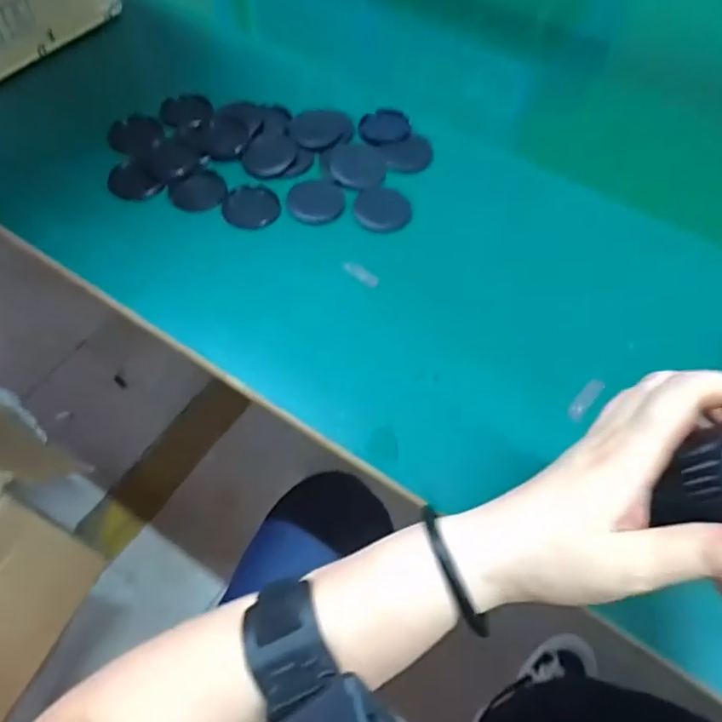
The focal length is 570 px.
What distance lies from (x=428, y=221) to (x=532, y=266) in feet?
0.323

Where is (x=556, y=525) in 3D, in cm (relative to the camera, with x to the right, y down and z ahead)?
(8.1, 6.9, 23.8)

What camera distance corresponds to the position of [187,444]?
1184 millimetres

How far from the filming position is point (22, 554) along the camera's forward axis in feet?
2.431

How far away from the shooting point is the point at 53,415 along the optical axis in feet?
3.912

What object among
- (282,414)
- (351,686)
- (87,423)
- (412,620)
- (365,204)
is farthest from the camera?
(87,423)

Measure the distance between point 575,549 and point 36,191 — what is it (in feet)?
1.701

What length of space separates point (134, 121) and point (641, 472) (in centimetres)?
54.5

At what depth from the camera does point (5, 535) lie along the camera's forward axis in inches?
28.47

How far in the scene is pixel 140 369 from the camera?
1.258 metres

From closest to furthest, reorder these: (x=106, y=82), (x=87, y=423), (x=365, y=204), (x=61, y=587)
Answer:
(x=365, y=204) → (x=106, y=82) → (x=61, y=587) → (x=87, y=423)

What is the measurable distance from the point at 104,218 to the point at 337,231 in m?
0.203

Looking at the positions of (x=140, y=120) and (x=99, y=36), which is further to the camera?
(x=99, y=36)

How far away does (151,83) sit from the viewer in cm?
58.9

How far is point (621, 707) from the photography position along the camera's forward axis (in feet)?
2.711

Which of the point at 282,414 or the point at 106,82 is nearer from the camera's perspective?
the point at 282,414

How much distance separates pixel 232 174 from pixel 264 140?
0.167ft

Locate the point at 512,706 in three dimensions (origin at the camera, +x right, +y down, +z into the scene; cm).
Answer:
(23.5, 53.7, 89.0)

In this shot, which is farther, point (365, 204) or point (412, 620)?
point (365, 204)

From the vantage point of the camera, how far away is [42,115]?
1.853ft

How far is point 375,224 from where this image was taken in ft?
1.672

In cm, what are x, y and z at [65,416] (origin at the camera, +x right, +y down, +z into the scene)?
(-61.9, 11.7, 120.0)

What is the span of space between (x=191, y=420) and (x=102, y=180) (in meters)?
0.733
